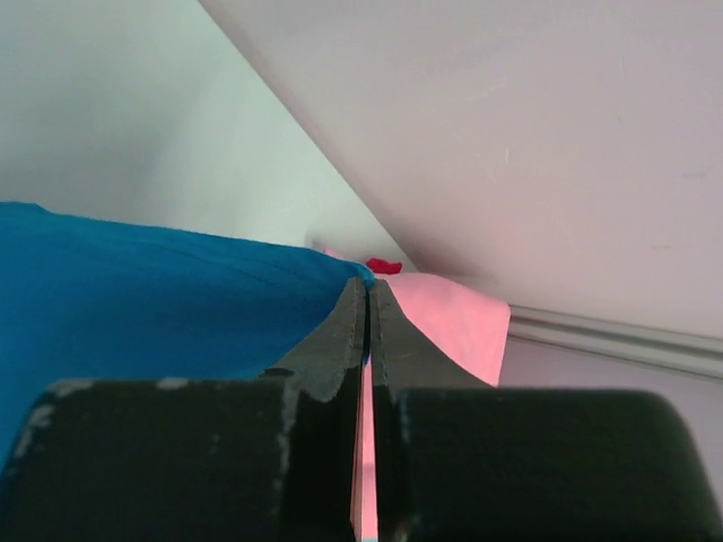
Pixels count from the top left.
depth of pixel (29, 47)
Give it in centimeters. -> 18.7 cm
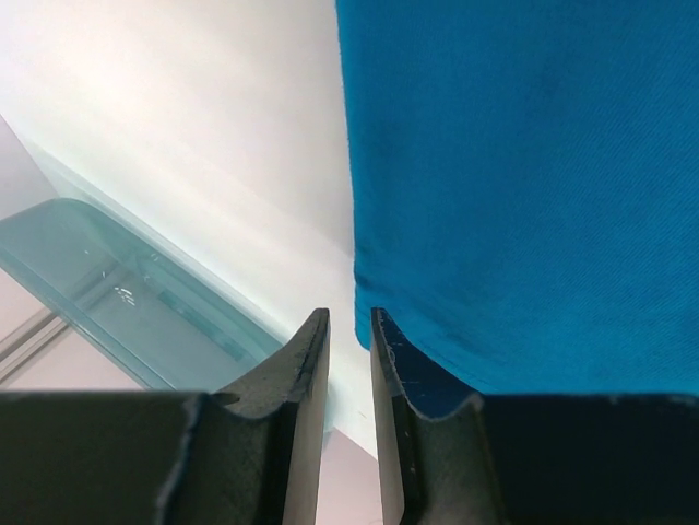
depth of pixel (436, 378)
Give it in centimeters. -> 8.5 cm
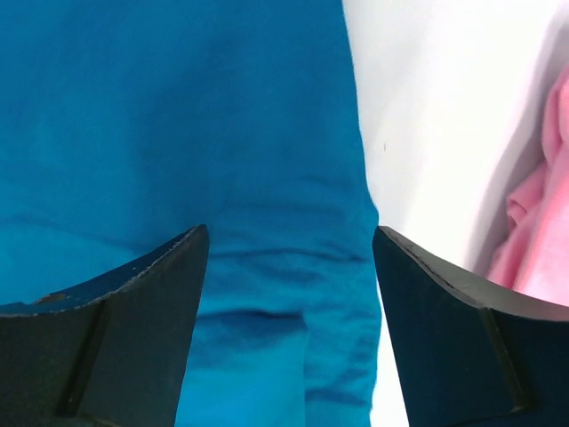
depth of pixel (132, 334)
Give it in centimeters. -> 8.5 cm
